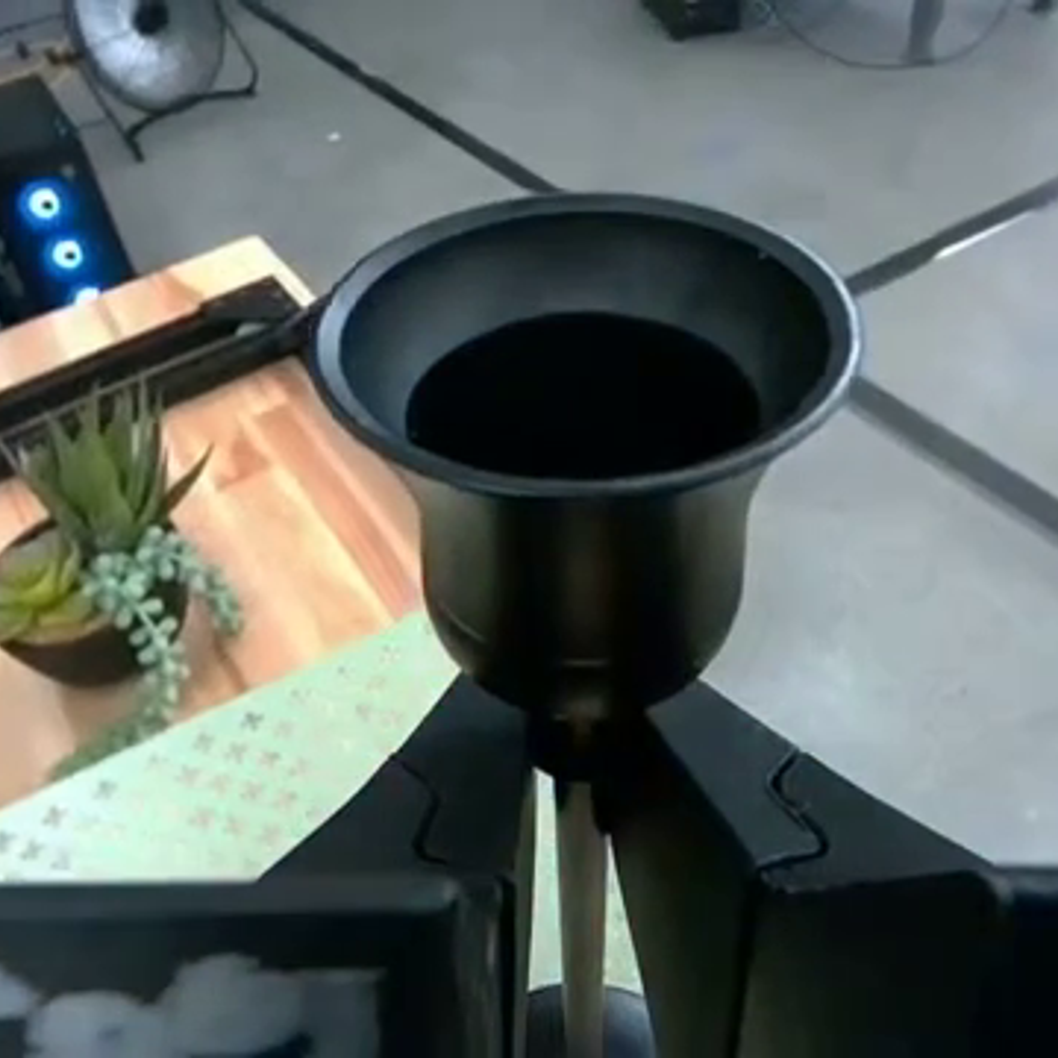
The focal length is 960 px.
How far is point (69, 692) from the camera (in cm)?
49.0
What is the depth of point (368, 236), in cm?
241.0
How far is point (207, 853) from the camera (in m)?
0.273
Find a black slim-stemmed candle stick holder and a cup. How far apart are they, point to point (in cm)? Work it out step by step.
Black slim-stemmed candle stick holder: at (583, 365), depth ~ 9.6 cm
Cup: at (583, 307), depth ~ 9.4 cm
Offset in the image plane ~ 0.6 cm
Depth offset = 9.6 - 9.4 = 0.2 cm
Straight-line distance = sqrt(offset in the image plane**2 + depth offset**2) = sqrt(0.6**2 + 0.2**2) = 0.6 cm
